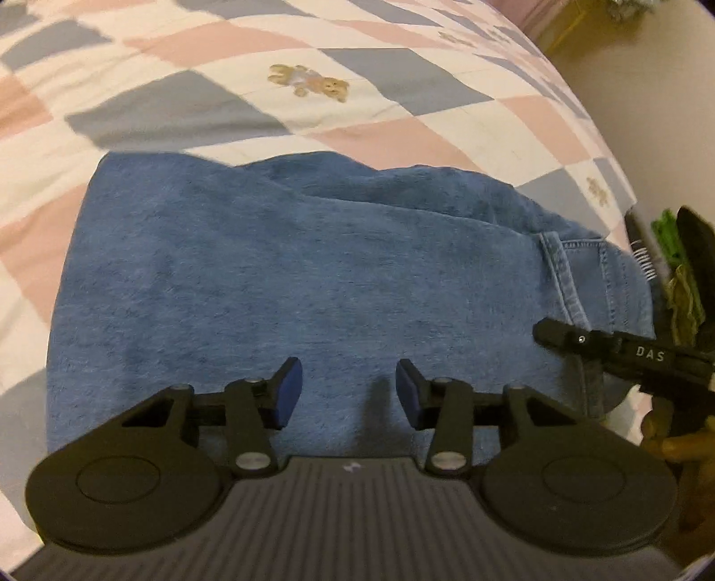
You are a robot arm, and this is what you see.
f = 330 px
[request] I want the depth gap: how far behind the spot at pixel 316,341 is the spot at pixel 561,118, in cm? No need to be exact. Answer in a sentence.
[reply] The depth offset of the spot at pixel 561,118 relative to the spot at pixel 316,341 is 27 cm.
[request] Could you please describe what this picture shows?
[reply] A piece of blue denim clothing lies folded on a checked, patterned cloth, with black robotic gripper parts at the bottom and right edges.
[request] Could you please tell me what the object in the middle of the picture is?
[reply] It is a folded piece of blue denim clothing.
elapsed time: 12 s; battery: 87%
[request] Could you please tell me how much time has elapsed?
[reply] 12 seconds
